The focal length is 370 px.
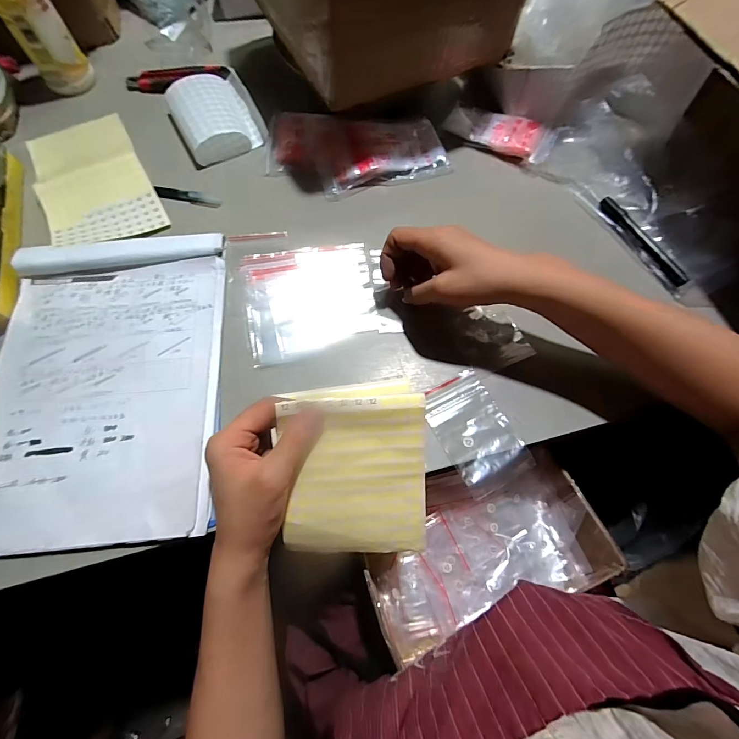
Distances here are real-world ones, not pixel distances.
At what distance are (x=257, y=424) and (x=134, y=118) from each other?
506 millimetres

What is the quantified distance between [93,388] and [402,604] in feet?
1.26

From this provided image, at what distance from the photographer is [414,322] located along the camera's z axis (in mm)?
555

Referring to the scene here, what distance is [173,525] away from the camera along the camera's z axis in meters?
0.31

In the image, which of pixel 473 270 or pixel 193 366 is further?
pixel 193 366

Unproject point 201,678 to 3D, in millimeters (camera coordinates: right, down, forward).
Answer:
(-127, 233, 280)

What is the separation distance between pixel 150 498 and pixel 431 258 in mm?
326

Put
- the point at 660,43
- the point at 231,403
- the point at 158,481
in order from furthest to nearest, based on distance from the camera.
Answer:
the point at 660,43, the point at 231,403, the point at 158,481

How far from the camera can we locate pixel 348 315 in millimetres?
400

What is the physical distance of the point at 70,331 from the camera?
37.9 centimetres

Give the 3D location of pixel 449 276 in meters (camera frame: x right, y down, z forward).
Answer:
(0.068, -0.081, 0.322)

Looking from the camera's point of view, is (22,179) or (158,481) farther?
(22,179)

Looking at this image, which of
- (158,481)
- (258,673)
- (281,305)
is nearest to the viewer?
(258,673)

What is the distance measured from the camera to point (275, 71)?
54.3cm

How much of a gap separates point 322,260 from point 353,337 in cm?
9.9

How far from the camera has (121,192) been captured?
1.472 ft

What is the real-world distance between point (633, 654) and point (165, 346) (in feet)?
1.44

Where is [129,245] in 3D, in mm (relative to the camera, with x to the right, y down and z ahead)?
(-259, -134, 394)

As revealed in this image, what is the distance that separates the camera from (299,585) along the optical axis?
1.588 feet

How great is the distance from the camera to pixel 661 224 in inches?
17.64

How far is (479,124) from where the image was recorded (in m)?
0.50

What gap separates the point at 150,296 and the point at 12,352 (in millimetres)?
140

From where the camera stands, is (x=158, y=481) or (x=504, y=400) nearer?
(x=158, y=481)
